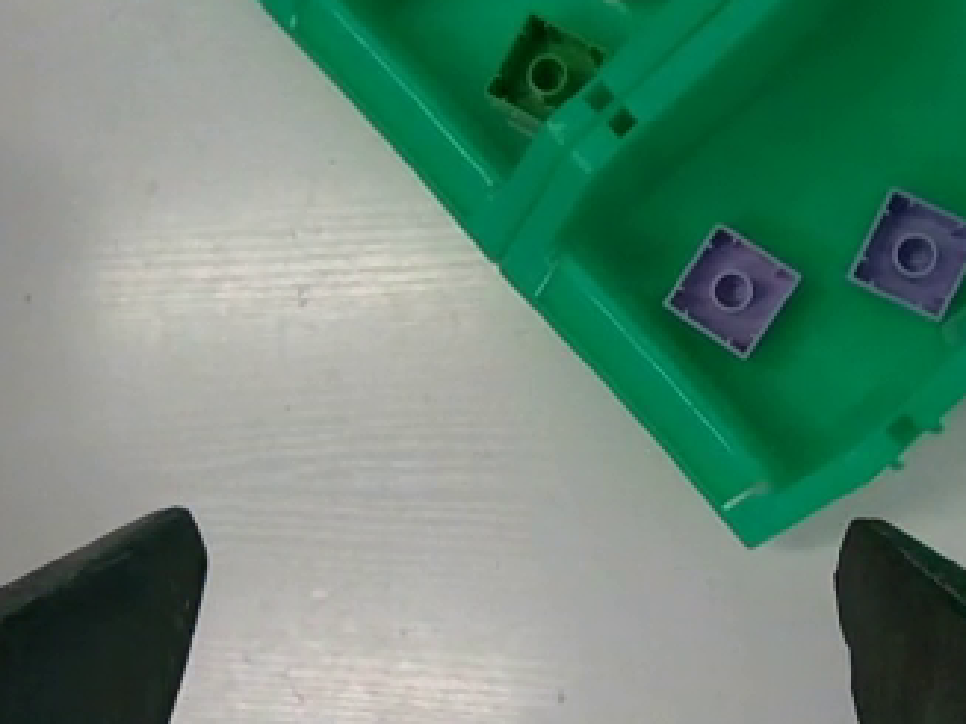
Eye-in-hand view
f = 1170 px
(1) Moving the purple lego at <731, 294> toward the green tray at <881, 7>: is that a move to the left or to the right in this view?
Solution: Right
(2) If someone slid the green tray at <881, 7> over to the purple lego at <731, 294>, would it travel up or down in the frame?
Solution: Down
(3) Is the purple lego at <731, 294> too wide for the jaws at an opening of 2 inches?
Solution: No
